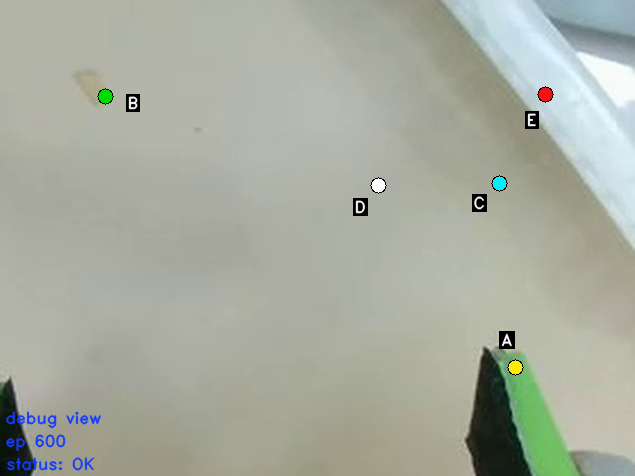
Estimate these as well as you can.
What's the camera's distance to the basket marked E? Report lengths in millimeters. The basket marked E sits about 190 mm away.
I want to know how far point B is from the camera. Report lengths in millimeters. The camera is 250 mm from point B.
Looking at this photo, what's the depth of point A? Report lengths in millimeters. Its depth is about 133 mm.
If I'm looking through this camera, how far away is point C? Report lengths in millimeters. Around 247 mm.
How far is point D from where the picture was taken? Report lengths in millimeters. I'd say 248 mm.
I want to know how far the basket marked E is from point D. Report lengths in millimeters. That's roughly 71 mm.
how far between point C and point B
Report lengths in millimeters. About 125 mm.
